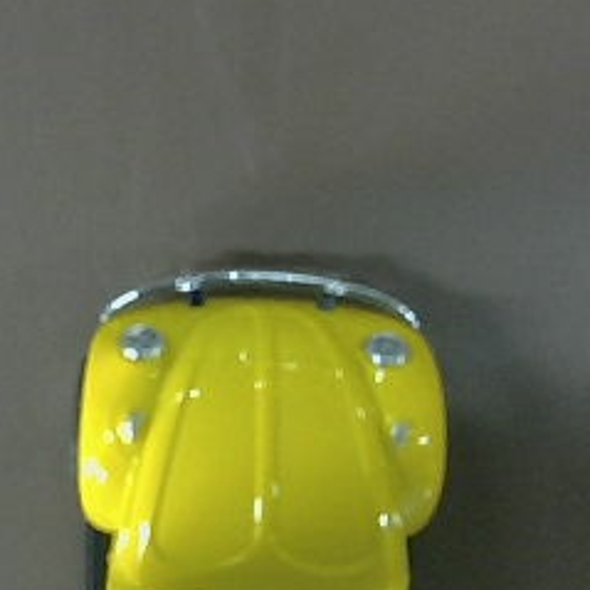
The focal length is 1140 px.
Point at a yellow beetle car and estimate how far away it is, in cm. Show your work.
Position in the image: (262, 413)
Edge pixels: (107, 575), (406, 575)
Apparent size = 406 − 107 = 299 px
Actual size ≈ 3.5 cm
Depth = focal length × actual size / apparent size = 1140 × 3.5 / 299 = 13.3 cm
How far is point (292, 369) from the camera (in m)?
0.139
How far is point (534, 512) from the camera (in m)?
0.164
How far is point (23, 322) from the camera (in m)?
0.161
